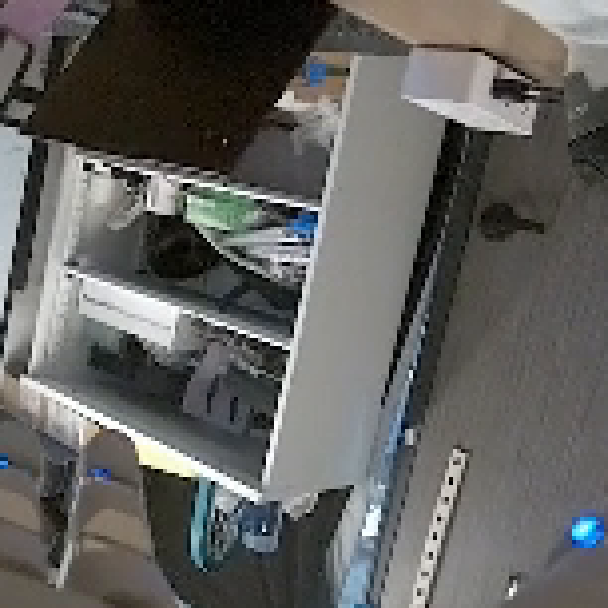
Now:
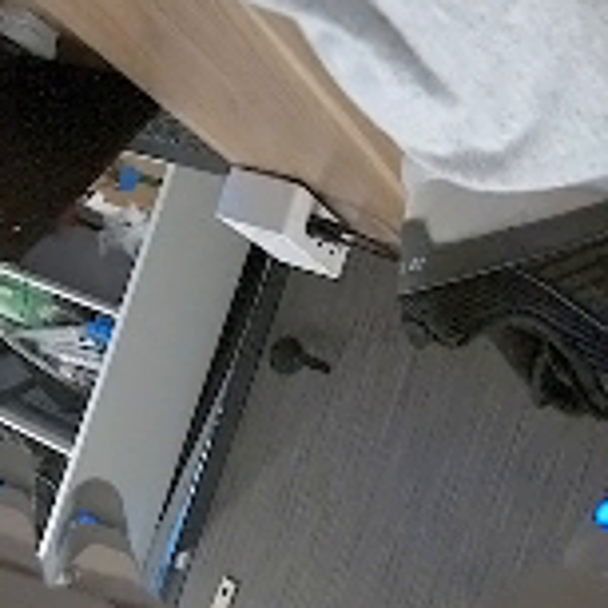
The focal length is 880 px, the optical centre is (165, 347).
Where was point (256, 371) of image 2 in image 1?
[466, 242]
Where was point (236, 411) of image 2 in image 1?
[449, 285]
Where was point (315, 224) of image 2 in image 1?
[501, 87]
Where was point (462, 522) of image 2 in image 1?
out of view
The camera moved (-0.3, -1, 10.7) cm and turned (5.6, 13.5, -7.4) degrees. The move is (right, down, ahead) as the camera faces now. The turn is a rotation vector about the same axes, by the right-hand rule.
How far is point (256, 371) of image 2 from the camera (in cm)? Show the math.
Same point in image 1: (466, 242)
Lens distortion: small, but non-square pixels can throw off triangulation
Estimated depth ≈ 218.1 cm
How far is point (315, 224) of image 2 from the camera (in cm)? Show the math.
Same point in image 1: (501, 87)
Lens distortion: small, but non-square pixels can throw off triangulation
Estimated depth ≈ 77.8 cm
